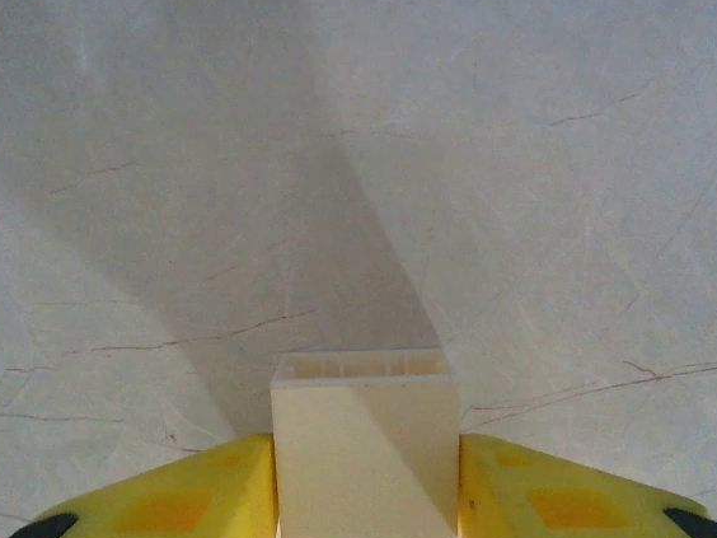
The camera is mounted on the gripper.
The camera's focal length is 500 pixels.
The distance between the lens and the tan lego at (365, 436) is 84mm.
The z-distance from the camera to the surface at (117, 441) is 100mm.
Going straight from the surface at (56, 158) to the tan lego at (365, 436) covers 75mm.
